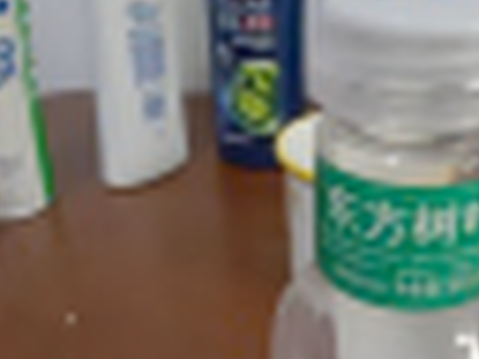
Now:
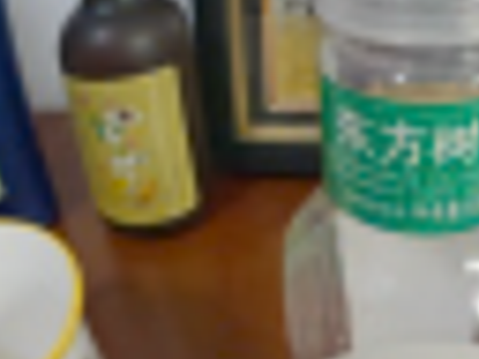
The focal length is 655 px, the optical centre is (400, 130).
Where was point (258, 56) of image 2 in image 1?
hidden
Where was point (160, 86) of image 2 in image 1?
hidden
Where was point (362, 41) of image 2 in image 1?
moved
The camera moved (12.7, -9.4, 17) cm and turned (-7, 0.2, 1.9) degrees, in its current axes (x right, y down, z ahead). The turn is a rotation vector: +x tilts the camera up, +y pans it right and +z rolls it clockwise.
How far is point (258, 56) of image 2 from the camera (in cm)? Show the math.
In image 1: hidden, so can't triangulate
Depth: about 37.4 cm
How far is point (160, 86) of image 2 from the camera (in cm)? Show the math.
In image 1: hidden, so can't triangulate
Depth: about 30.4 cm
